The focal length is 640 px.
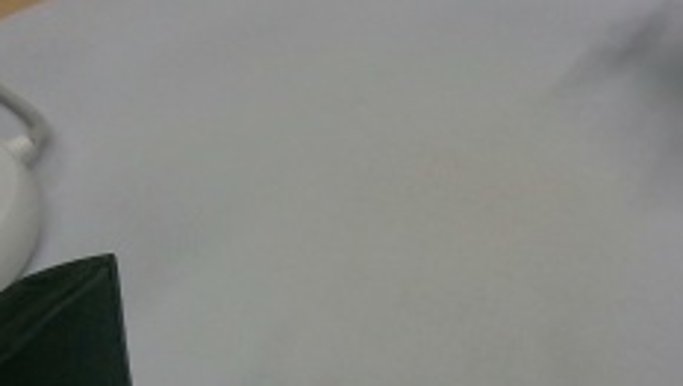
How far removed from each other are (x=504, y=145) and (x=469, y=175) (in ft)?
0.104

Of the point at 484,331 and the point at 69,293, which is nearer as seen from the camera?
the point at 69,293

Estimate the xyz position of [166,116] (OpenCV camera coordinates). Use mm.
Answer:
(-93, -40, 355)

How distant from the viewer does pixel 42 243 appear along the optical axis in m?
0.285

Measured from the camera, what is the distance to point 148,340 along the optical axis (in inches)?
9.57

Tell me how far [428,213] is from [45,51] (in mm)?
266

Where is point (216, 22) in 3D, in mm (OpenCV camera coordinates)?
(-81, -110, 436)

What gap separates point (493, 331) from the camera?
241mm

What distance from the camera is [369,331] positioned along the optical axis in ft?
0.798

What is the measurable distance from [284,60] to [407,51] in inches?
2.99

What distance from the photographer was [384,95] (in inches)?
14.44

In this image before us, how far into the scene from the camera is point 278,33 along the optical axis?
1.386 feet

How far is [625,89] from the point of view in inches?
14.45

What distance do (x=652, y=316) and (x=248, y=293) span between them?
16.2 cm

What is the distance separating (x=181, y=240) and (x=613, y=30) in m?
0.310

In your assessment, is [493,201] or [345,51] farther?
[345,51]

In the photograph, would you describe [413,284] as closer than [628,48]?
Yes

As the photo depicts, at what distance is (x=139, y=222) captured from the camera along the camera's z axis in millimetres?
293

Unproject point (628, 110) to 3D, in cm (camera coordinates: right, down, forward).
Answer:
(16.0, -4.6, 35.2)

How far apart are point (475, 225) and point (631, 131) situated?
118 millimetres

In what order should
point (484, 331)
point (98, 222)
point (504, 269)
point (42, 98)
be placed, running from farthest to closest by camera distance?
point (42, 98) → point (98, 222) → point (504, 269) → point (484, 331)

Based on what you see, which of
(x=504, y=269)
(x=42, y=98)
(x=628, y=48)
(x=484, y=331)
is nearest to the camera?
(x=484, y=331)

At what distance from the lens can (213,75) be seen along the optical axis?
1.269 feet
